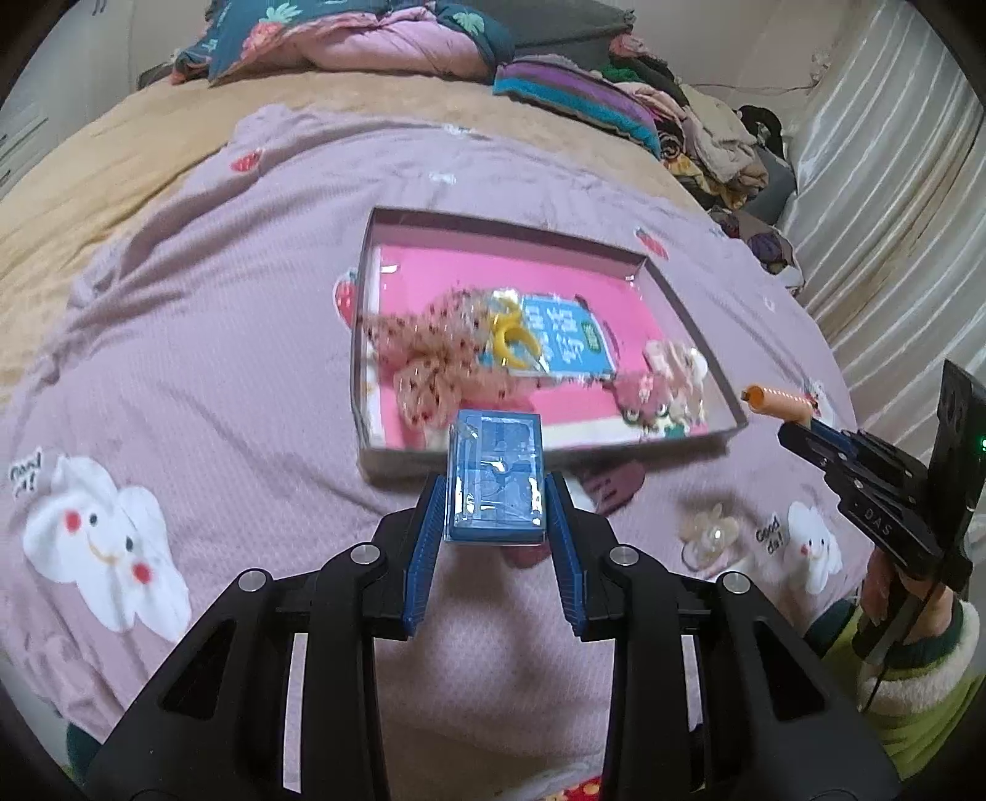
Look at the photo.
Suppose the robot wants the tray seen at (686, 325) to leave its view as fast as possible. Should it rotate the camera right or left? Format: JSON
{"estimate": "left"}
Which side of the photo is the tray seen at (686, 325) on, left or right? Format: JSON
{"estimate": "right"}
